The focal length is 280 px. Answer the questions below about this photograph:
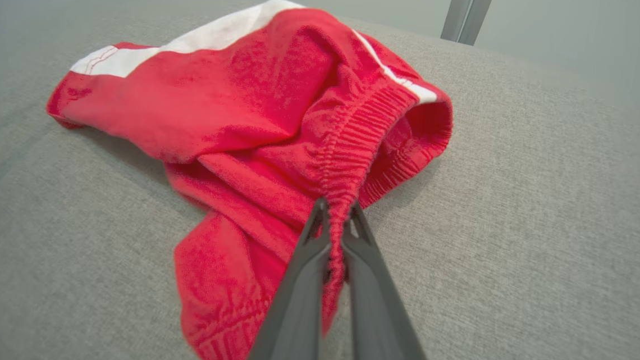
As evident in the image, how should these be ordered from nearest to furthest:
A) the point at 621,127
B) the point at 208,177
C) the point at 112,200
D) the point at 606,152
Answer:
1. the point at 208,177
2. the point at 112,200
3. the point at 606,152
4. the point at 621,127

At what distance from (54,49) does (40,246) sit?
268mm

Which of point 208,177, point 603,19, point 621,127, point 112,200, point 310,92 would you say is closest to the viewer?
point 310,92

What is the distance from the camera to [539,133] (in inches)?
8.37

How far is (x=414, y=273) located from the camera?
0.147 metres

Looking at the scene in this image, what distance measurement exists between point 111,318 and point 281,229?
0.337ft

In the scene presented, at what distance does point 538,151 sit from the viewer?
199mm

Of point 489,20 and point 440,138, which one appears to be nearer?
point 440,138

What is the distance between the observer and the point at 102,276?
0.155 m

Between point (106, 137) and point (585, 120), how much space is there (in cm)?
39.8

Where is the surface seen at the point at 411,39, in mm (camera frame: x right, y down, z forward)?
(108, -166, 323)

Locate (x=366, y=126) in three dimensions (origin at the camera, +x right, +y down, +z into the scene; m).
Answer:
(0.019, -0.022, 0.112)

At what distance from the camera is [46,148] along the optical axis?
8.32 inches

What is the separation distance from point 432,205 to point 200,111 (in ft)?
0.484

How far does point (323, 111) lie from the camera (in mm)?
122

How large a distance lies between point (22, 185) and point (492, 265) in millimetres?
314

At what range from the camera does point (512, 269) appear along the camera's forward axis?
5.78 inches

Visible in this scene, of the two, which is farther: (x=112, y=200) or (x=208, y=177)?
(x=112, y=200)

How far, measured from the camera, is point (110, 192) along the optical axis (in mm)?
185

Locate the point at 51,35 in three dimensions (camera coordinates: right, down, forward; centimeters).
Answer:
(-33.4, -18.1, 33.4)

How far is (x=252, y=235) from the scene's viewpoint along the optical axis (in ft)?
0.448

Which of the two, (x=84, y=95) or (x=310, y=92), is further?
(x=84, y=95)
